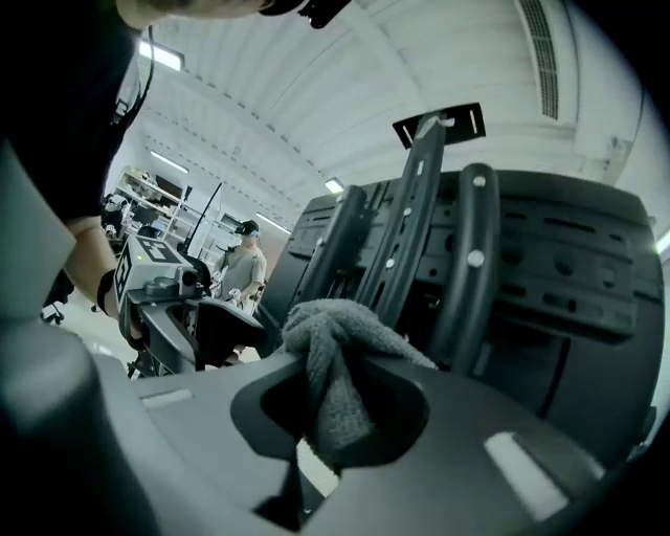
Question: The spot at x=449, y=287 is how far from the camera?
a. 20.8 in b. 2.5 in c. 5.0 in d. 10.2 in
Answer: c.

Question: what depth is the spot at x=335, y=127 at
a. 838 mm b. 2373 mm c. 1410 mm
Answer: c.

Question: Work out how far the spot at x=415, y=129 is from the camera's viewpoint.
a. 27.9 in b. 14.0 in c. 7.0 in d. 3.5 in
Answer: b.

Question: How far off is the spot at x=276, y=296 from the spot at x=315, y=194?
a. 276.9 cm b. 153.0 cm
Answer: a.

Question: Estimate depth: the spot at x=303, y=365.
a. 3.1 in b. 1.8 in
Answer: a.

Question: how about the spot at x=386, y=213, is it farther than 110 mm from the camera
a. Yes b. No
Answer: a.

